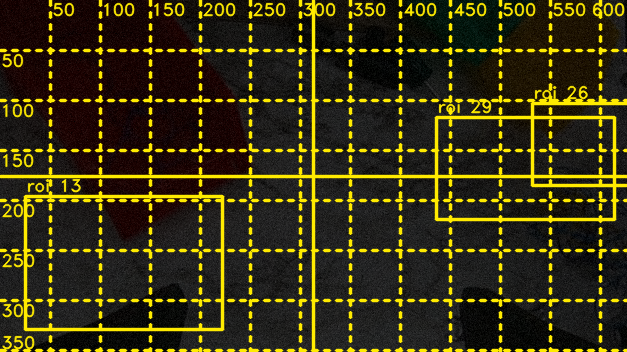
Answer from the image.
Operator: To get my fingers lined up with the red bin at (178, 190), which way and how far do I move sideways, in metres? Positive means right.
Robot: -0.122
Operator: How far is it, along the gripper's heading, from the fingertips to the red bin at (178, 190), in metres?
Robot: 0.182
